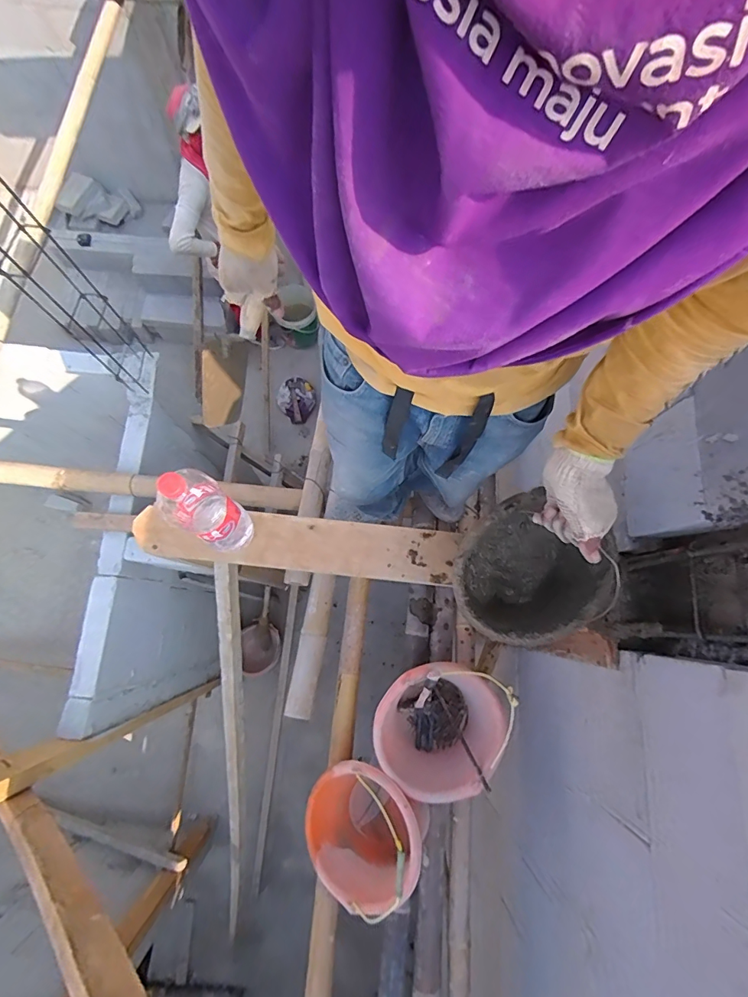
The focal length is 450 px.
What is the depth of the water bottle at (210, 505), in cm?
71.7
